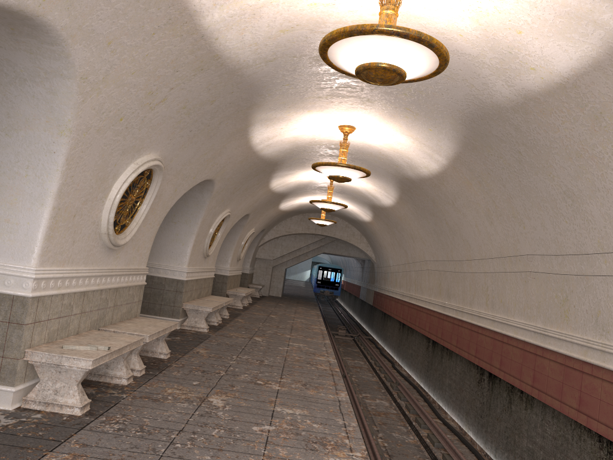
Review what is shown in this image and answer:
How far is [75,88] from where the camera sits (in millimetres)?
4085

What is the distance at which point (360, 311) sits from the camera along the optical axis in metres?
29.1

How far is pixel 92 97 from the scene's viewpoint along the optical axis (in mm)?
4348

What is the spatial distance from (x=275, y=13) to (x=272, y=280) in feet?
69.7

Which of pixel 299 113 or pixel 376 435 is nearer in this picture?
pixel 299 113

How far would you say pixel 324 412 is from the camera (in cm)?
592

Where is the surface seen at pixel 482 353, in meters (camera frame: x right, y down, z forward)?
(3.04, 2.13, 9.19)

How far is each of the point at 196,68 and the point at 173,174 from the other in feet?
7.74

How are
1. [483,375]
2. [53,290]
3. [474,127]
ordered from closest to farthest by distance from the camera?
[53,290] < [474,127] < [483,375]

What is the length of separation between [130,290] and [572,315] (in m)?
5.68

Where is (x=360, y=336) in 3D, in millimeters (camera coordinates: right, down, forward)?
(2183, 4354, 21630)

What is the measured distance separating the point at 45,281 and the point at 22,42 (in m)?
2.18

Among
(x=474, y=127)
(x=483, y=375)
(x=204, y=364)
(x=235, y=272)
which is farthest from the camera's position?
(x=235, y=272)

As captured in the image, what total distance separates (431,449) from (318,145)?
19.0 feet

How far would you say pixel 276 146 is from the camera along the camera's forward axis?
32.2 feet

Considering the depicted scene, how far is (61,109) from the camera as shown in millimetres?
4244

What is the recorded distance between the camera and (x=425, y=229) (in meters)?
12.6

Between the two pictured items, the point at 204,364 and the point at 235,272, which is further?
the point at 235,272

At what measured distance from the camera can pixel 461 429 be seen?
32.1 feet

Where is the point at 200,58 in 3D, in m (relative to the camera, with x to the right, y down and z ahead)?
(-1.03, -1.65, 5.13)

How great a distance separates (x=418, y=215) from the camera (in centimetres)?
1251

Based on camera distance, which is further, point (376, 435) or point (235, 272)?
point (235, 272)

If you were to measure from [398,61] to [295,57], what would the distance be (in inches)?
90.8
